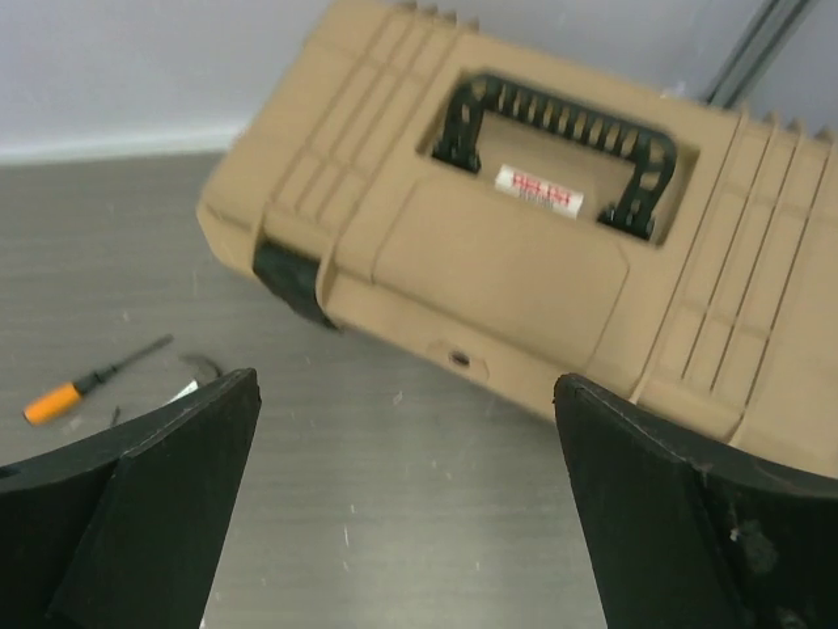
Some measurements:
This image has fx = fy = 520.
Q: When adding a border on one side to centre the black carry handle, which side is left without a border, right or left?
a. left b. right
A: a. left
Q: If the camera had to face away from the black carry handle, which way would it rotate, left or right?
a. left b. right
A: a. left
